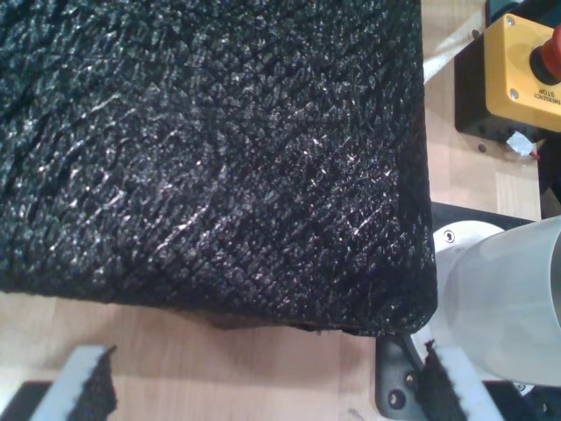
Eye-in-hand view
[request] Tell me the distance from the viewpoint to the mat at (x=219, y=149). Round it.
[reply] 0.23 meters
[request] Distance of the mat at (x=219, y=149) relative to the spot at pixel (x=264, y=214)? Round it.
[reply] 0.03 meters
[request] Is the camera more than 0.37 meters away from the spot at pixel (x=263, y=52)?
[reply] nope
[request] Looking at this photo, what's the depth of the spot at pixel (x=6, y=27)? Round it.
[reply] 0.22 meters
